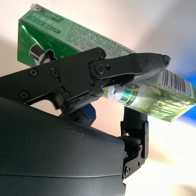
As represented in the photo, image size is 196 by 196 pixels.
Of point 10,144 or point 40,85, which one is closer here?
point 10,144

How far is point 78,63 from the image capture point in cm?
8.2

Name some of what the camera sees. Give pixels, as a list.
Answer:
- pack [155,97]

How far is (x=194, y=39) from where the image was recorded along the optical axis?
173 millimetres

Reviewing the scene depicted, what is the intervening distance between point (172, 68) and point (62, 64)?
22.8 cm

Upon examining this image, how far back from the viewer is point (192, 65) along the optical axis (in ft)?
0.743

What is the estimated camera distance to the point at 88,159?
0.241 feet

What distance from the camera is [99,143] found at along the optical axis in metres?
0.079

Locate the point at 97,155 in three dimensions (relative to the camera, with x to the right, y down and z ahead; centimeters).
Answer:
(0.0, 2.8, 7.8)

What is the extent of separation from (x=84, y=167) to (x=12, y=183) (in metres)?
0.028

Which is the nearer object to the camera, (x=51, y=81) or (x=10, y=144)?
(x=10, y=144)

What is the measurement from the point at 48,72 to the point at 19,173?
0.042m

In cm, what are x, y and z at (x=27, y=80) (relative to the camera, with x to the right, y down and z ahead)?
(-3.1, -0.8, 7.3)

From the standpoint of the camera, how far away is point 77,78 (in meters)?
0.080

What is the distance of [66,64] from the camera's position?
0.262 feet

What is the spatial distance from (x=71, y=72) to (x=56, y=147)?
35 millimetres

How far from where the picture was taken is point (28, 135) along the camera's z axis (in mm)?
57
